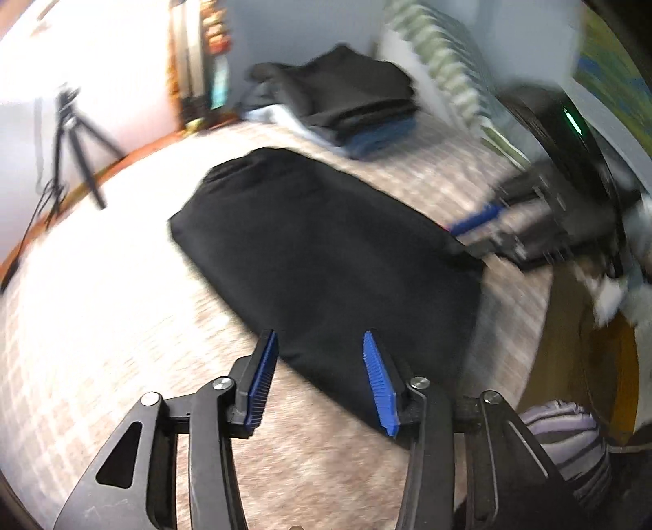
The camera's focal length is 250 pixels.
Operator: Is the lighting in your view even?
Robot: No, the left side is very bright and washed out while the right side is darker.
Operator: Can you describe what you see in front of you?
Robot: A folded black piece of fabric lies on a checked, light-coloured cover, with a stack of folded dark and blue clothes behind it. My gripper's black fingers with blue pads are at the bottom, and another robot arm reaches in from the right. A small black tripod stands at the upper left.
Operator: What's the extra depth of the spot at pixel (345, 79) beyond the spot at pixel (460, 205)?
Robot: 5 cm
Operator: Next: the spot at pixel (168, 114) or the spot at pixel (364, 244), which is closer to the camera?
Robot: The spot at pixel (364, 244)
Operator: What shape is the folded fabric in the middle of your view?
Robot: Roughly rectangular
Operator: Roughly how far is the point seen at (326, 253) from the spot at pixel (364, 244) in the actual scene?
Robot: 3 cm
